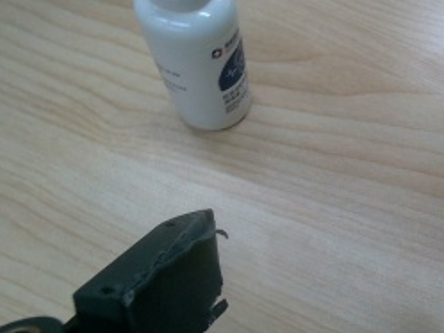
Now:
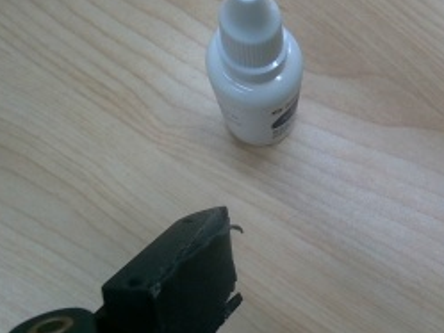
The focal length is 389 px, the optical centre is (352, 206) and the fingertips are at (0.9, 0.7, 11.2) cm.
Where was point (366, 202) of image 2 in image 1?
[341, 167]
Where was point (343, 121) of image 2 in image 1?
[301, 98]
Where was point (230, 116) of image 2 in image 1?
[172, 76]
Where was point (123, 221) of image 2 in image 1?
[71, 226]
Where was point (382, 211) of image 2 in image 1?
[360, 174]
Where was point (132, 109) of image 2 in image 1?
[79, 117]
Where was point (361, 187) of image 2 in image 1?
[331, 154]
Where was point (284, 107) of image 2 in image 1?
[224, 48]
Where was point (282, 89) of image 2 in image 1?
[219, 18]
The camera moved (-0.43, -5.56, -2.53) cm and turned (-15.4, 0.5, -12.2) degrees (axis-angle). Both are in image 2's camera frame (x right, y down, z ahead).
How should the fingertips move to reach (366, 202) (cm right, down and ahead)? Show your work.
Match in image 1: (341, 167)
Lens distortion: small
Corrected for the turn = (341, 167) rotated by (15.4, -0.5, 12.2) degrees = (357, 55)
Shift in y = 55 - 202 = -147 px
Pixels from centre = 55 - 206 = -151 px
Depth = (focal length * move down - pixels from centre * move ahead) / shift = (389 * (-5.56) - (-151) * (-2.53)) / (-147) = (-2162.84 - 382.03) / (-147) = -2544.87 / (-147) = 17.3 cm
Right of the camera = (x - centre x) * depth / focal length = (366 - 352) * 17.3 / 389 = 0.6 cm
Down from the camera = (y - centre y) * depth / focal length = (202 - 206) * 17.3 / 389 = -0.2 cm
Offset = (right, down, depth) - fingertips = (0.6, -0.2, 17.3) - (0.9, 0.7, 11.2) = (-0.3, -0.9, 6.1) cm
Between the fingers? no
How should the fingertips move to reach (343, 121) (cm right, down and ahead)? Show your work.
Match in image 1: (301, 98)
Lens distortion: small
Corrected for the turn = (301, 98) rotated by (15.4, -0.5, 12.2) degrees = (330, -37)
Shift in y = -37 - 121 = -158 px
Pixels from centre = -37 - 206 = -243 px
Depth = (focal length * move down - pixels from centre * move ahead) / shift = (389 * (-5.56) - (-243) * (-2.53)) / (-158) = (-2162.84 - 614.79) / (-158) = -2777.63 / (-158) = 17.6 cm
Right of the camera = (x - centre x) * depth / focal length = (343 - 352) * 17.6 / 389 = -0.4 cm
Down from the camera = (y - centre y) * depth / focal length = (121 - 206) * 17.6 / 389 = -3.8 cm
Offset = (right, down, depth) - fingertips = (-0.4, -3.8, 17.6) - (0.9, 0.7, 11.2) = (-1.3, -4.5, 6.4) cm
Between the fingers? no
